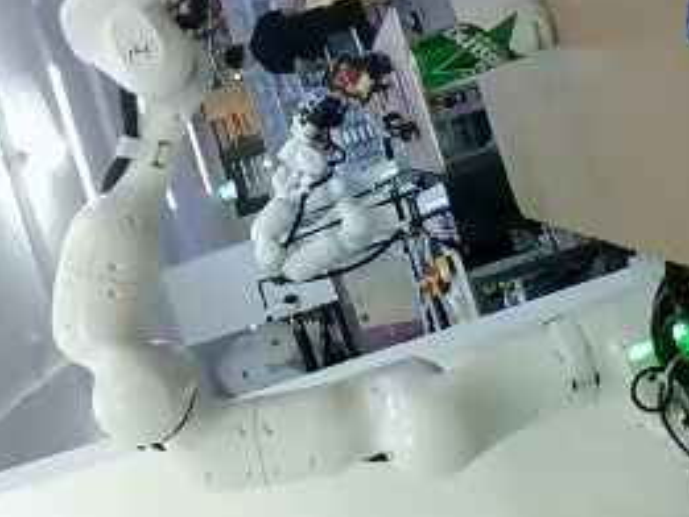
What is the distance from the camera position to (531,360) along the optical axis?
3.365ft

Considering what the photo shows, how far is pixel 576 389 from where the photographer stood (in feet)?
3.385

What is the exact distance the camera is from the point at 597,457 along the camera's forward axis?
5.063 ft

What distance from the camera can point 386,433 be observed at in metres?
0.986
